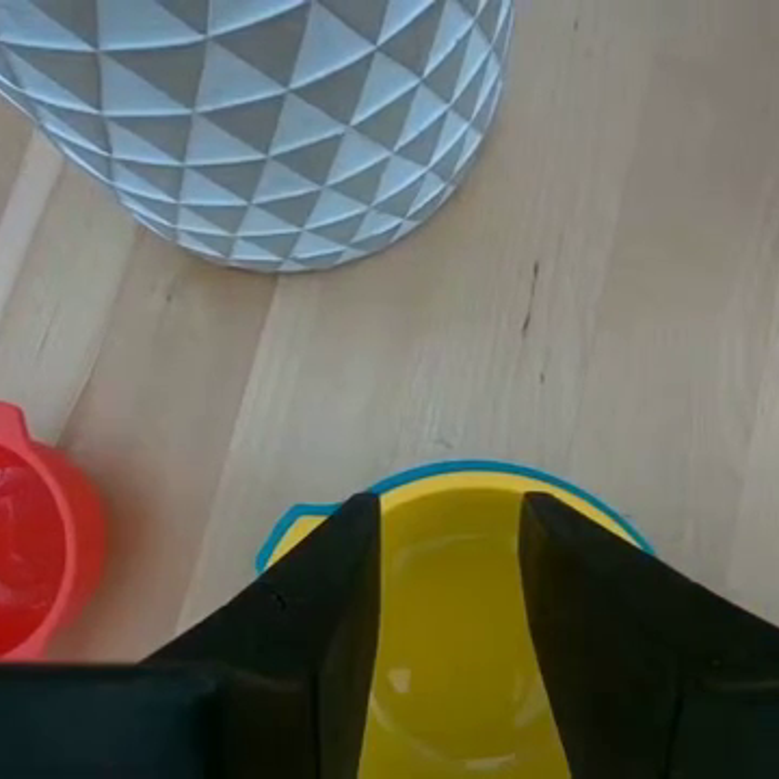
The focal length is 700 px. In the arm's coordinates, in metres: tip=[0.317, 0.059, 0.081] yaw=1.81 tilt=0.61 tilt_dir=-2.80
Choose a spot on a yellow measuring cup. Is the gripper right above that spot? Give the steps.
Yellow measuring cup: pixel (446, 648)
Where the gripper would land: (444, 548)
Error right in the image ~ 0.000 m
Error up in the image ~ -0.025 m
Image right, in the arm's axes = (cos(yaw), sin(yaw)) = (cos(1.81), sin(1.81)) = (-0.237, 0.972)
Image up, in the arm's axes = (-sin(yaw), cos(yaw)) = (-0.972, -0.237)
Move = error right * image right + error up * image up = 0.000 * (-0.237, 0.972) + (-0.025) * (-0.972, -0.237) = (0.024, 0.006) m
Target = tip + move = (0.317, 0.059) + (0.024, 0.006) = (0.341, 0.065) m
Distance to move = sqrt(0.024**2 + 0.006**2) = 0.025 m
Lined up (within 0.02 m)? 0.025 >= 0.02, so no
